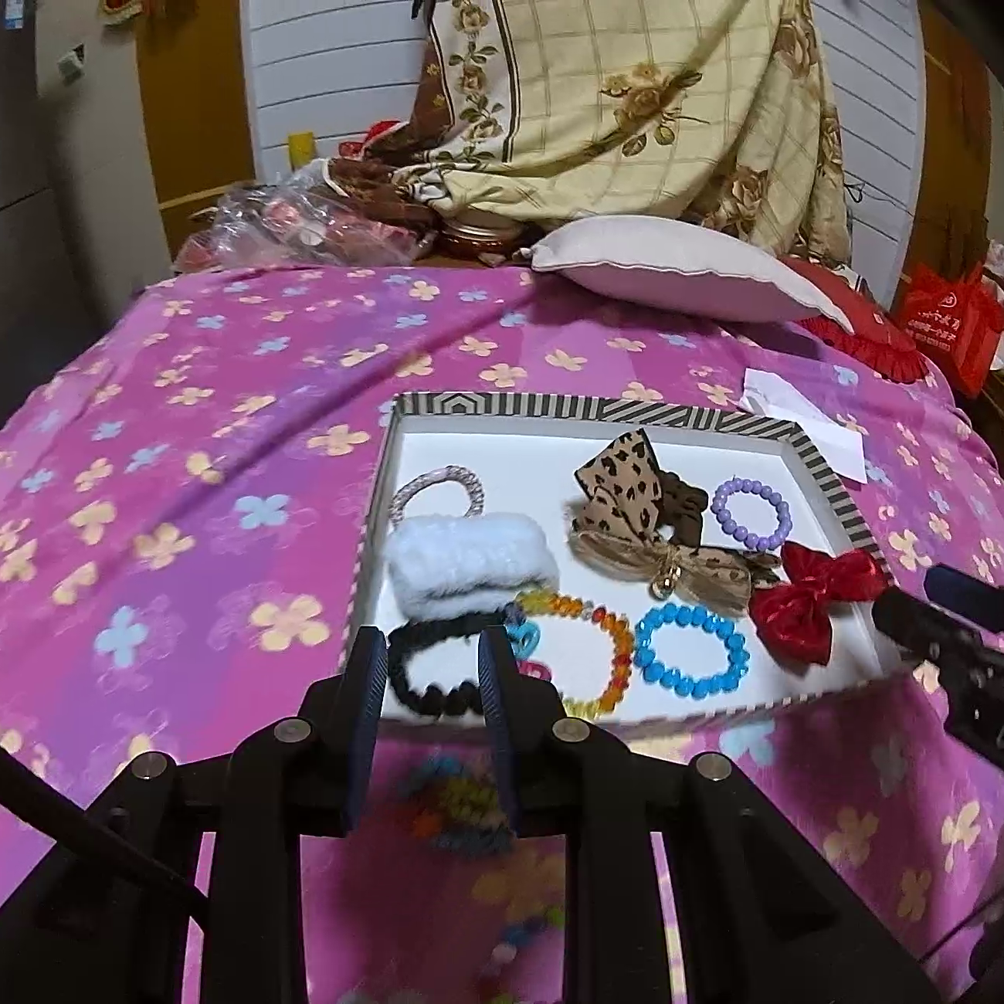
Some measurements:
If the white fluffy scrunchie near <449, 566> and the leopard bow traded places, would the white fluffy scrunchie near <449, 566> then be on the right or left of the leopard bow in the photo? Answer: Right.
Sliding the leopard bow away from the white fluffy scrunchie near <449, 566>? Push it left or right, as the camera sees it? Answer: Right.
